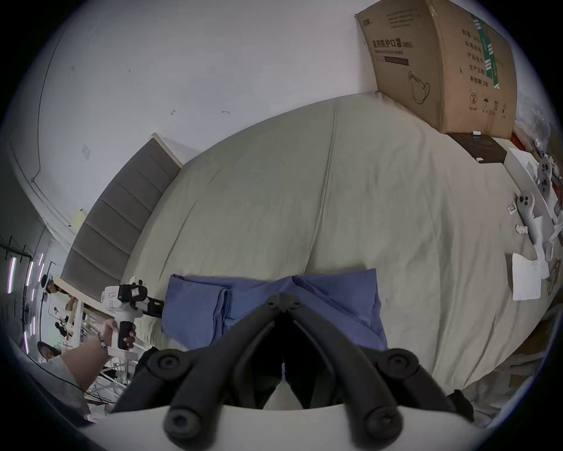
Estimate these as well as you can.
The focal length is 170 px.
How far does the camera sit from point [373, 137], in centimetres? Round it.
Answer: Approximately 40 cm.
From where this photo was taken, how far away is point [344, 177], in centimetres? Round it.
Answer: Roughly 35 cm from the viewpoint.
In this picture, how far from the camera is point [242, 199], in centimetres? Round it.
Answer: 46 cm or so.
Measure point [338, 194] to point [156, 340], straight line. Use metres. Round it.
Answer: Just about 0.61 m.
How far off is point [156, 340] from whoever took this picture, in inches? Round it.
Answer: Its depth is about 12 in.
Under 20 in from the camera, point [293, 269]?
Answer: yep
